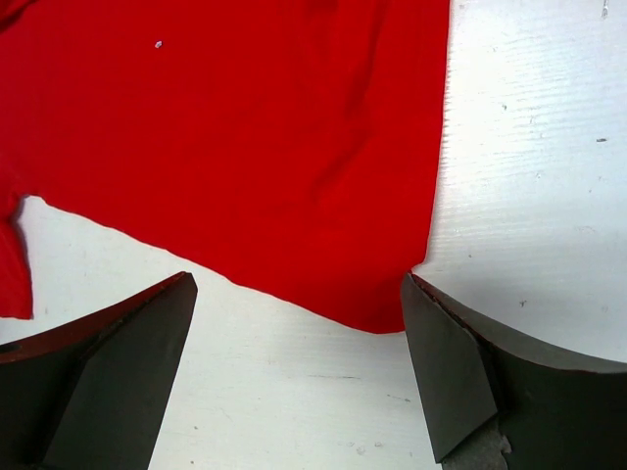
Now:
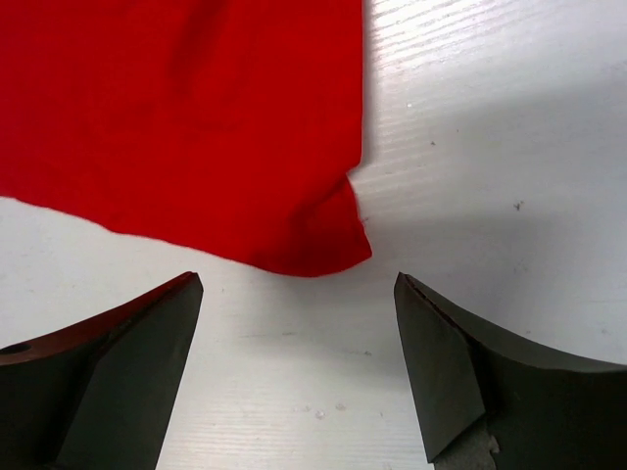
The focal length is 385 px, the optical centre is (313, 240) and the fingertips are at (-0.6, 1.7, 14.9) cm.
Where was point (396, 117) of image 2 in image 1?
[448, 236]
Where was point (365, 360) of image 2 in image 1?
[405, 406]
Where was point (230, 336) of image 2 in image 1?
[301, 374]
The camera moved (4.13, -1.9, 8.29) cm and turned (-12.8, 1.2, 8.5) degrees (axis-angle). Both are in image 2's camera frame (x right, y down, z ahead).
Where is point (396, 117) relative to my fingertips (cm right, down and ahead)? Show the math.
In image 1: (448, 236)
Lens distortion: small
Without the rotation = (448, 236) rotated by (12.8, -1.2, -8.5) degrees = (435, 129)
Shift in x = 435 - 396 = 39 px
Pixels from centre = 435 - 313 = 122 px
Depth = (focal length × move right - pixels from centre × move ahead) / shift = (385 × 4.13 - 122 × 8.29) / 39 = (1590.05 - 1011.38) / 39 = 578.67 / 39 = 14.8 cm
Right of the camera = (x - centre x) × depth / focal length = (396 - 313) × 14.8 / 385 = 3.2 cm
Down from the camera = (y - centre y) × depth / focal length = (117 - 240) × 14.8 / 385 = -4.7 cm
Offset = (right, down, depth) - fingertips = (3.2, -4.7, 14.8) - (-0.6, 1.7, 14.9) = (3.8, -6.4, -0.1) cm
Between the fingers? no
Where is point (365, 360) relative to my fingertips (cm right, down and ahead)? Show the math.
In image 1: (405, 406)
Lens distortion: small
Without the rotation = (405, 406) rotated by (12.8, -1.2, -8.5) degrees = (407, 298)
Shift in y = 298 - 360 = -62 px
Pixels from centre = 298 - 240 = 58 px
Depth = (focal length × move down - pixels from centre × move ahead) / shift = (385 × (-1.9) - 58 × 8.29) / (-62) = (-731.5 - 480.82) / (-62) = -1212.32 / (-62) = 19.6 cm
Right of the camera = (x - centre x) × depth / focal length = (365 - 313) × 19.6 / 385 = 2.6 cm
Down from the camera = (y - centre y) × depth / focal length = (360 - 240) × 19.6 / 385 = 6.1 cm
Offset = (right, down, depth) - fingertips = (2.6, 6.1, 19.6) - (-0.6, 1.7, 14.9) = (3.2, 4.4, 4.7) cm
Between the fingers? no
